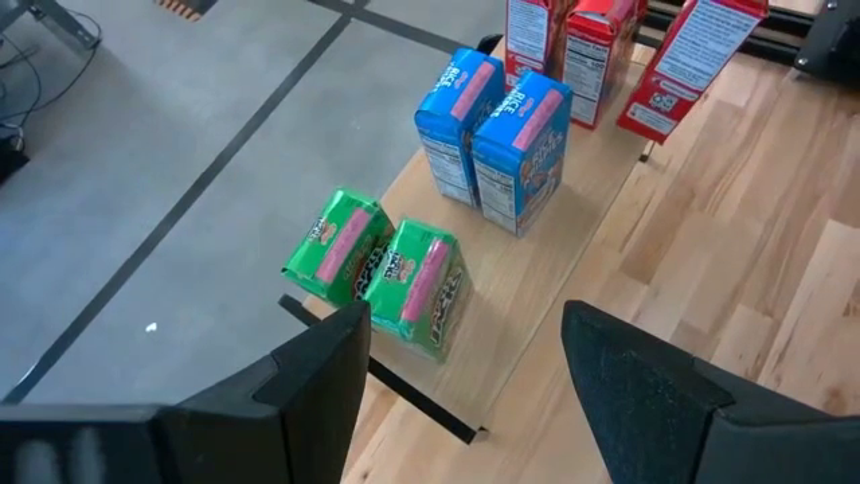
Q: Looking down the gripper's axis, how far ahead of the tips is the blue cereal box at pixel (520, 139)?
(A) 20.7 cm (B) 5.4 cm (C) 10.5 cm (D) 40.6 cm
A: A
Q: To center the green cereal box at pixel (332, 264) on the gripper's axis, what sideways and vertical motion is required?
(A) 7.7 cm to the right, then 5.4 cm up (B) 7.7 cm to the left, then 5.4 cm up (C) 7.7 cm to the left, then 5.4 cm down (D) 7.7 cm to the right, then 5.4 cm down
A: C
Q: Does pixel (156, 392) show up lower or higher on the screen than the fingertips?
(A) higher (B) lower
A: B
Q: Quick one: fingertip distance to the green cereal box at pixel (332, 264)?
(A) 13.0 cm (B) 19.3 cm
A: B
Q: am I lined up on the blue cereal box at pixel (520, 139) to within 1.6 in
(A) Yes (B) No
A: B
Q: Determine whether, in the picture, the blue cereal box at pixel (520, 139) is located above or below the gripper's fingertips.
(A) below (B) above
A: B
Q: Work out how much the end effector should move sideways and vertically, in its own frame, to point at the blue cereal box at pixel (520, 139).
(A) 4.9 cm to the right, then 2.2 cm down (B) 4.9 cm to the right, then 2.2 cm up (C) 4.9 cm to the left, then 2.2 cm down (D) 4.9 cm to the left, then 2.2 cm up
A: B
